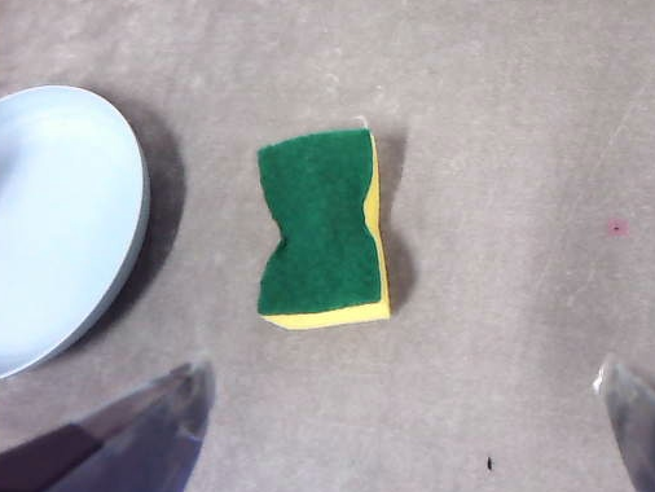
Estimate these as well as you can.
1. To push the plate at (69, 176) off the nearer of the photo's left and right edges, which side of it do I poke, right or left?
Right.
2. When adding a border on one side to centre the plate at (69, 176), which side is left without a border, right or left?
Right.
